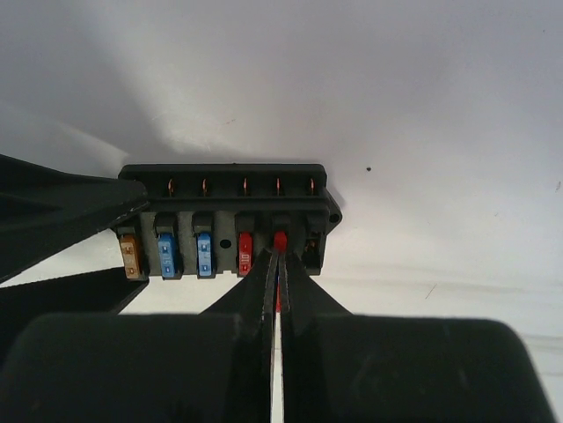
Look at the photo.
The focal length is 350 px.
1. Which way is the red fuse seen at <244, 238>, left or right of the gripper jaws?
left
2. How far is the red fuse seen at <244, 238> from where the picture was taken?
14.4 centimeters
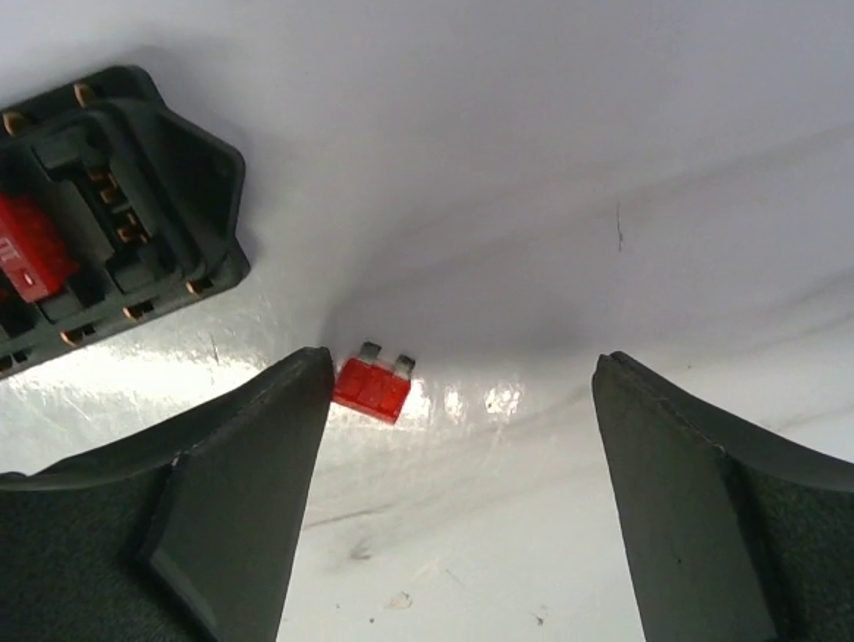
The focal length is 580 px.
3. Which way is the red fuse seen at <373, 388>, left or right of the gripper jaws?
left
4. How far is the red fuse seen at <373, 388> from where the picture was taken?
15.2 centimeters
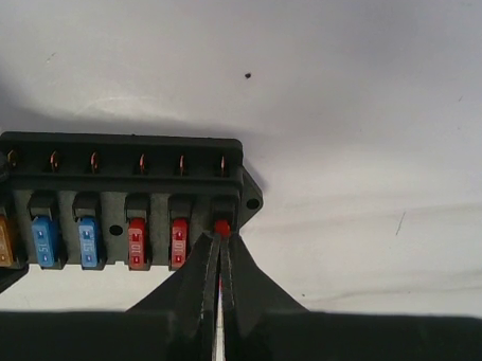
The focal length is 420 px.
5. Which way is the red fuse seen at <136, 228>, left or right of the gripper jaws?
left
6. How far is the red fuse seen at <136, 228> from where the picture was taken?
14.1 centimeters
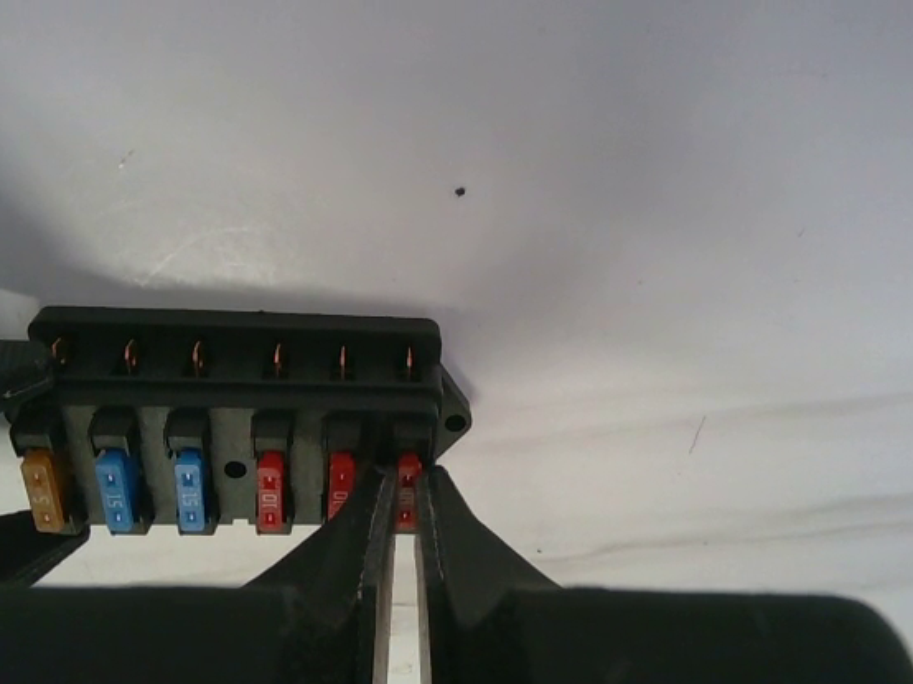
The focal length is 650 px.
7. How far is the small red fuse seen at <409, 465> from where the picture was taken?
14.6 centimeters
